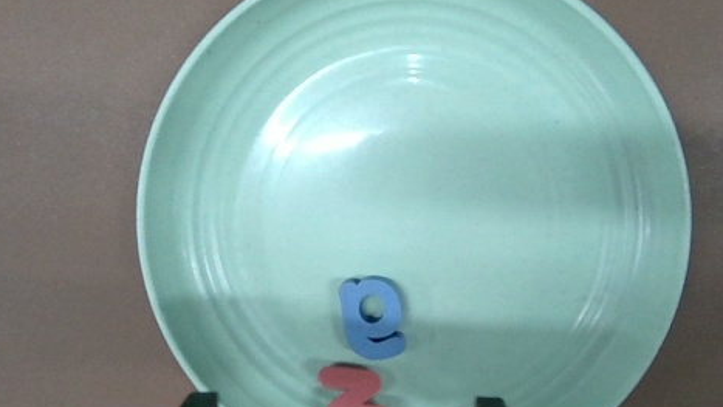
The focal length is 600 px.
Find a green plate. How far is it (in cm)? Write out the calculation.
Position in the image: (415, 116)
Edge pixels: (154, 306), (672, 127)
Apparent size = √((672 − 154)² + (306 − 127)²) = 548 px
Physical size ≈ 19.8 cm
Distance = focal length × physical size ÷ apparent size = 600 × 19.8 ÷ 548 = 21.7 cm
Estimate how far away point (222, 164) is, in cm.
23.4
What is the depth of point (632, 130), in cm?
21.1
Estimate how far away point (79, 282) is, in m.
0.257
